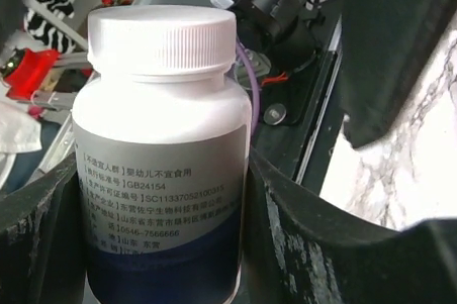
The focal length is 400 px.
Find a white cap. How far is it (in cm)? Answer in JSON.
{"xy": [134, 40], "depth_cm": 8.9}
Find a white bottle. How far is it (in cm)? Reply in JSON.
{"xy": [162, 124], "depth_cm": 9.2}
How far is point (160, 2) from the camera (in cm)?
89.0
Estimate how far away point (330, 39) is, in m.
0.509
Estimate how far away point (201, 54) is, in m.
0.092
